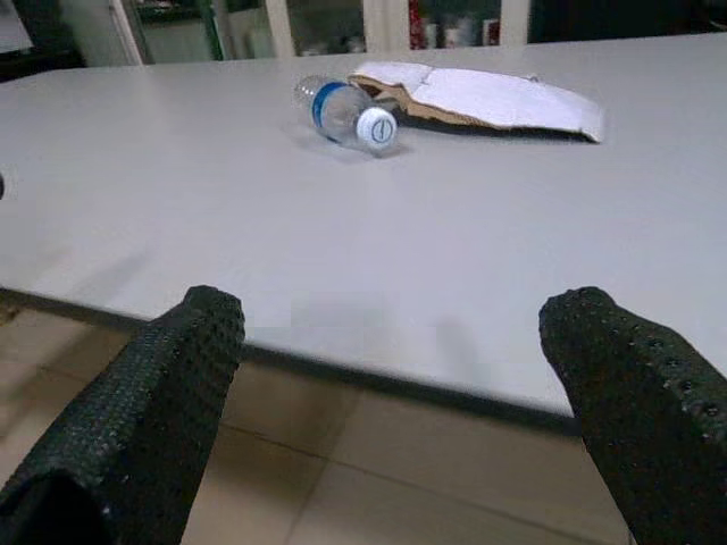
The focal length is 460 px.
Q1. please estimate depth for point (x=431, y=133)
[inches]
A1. ~15.7 in

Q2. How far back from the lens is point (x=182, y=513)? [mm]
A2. ~70 mm

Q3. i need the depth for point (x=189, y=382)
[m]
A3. ~0.074 m

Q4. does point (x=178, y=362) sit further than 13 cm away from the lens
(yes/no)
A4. no

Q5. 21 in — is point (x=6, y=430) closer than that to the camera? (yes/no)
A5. no

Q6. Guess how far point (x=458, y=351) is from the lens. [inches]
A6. ~7.4 in

